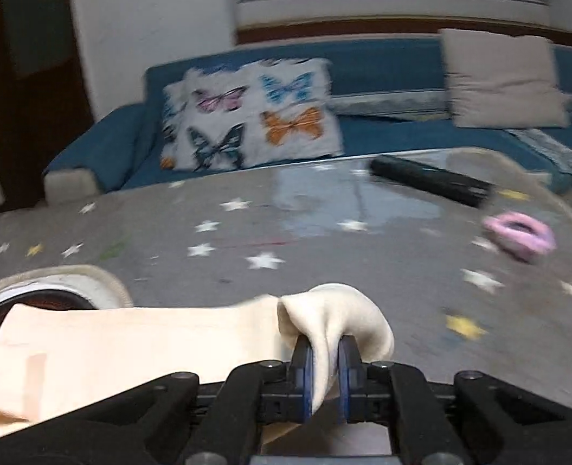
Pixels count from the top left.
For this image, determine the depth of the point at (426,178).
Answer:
1.4 feet
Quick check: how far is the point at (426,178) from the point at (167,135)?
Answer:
4.5 feet
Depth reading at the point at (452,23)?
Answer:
6.3 feet
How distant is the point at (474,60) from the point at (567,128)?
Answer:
1.8 feet
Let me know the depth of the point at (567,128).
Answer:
4.9 feet
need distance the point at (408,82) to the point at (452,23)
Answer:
2.3 feet
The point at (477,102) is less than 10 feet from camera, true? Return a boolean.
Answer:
true
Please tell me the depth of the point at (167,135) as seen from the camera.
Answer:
5.2 feet
